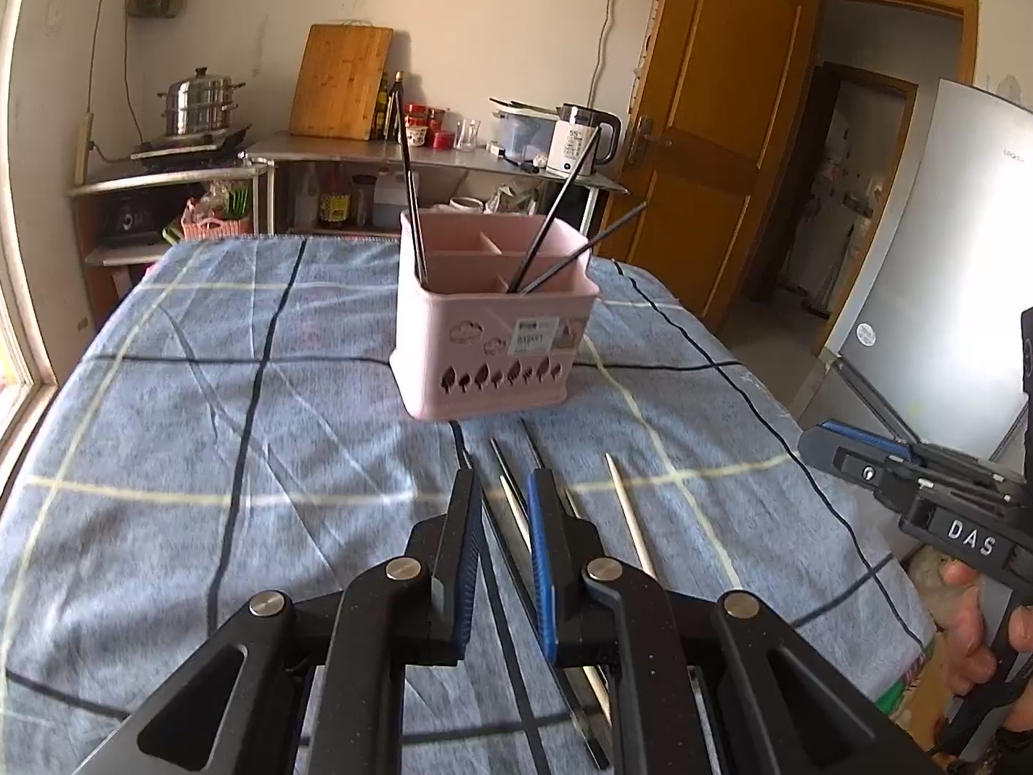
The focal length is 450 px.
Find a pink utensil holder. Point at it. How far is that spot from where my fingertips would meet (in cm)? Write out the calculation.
Where the fingertips would meet: at (507, 483), depth ≈ 13.1 cm
Pink utensil holder: at (493, 331), depth ≈ 32.7 cm
Ahead = object depth − fingertip depth = 32.7 − 13.1 = 19.6 cm
Right of the fingertips ≈ -1.1 cm
Down from the fingertips ≈ -6.1 cm
Straight-line distance = √(ahead² + right² + down²) = √(19.6² + (-1.1)² + (-6.1)²) = 20.6 cm
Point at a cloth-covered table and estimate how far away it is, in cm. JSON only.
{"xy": [224, 404], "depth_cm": 30.7}
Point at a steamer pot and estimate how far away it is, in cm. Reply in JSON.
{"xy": [199, 106], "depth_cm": 94.5}
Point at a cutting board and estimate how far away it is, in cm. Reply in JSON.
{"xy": [344, 80], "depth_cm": 125.8}
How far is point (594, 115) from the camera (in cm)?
120.4
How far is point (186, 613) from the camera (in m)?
0.170
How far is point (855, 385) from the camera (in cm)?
82.1
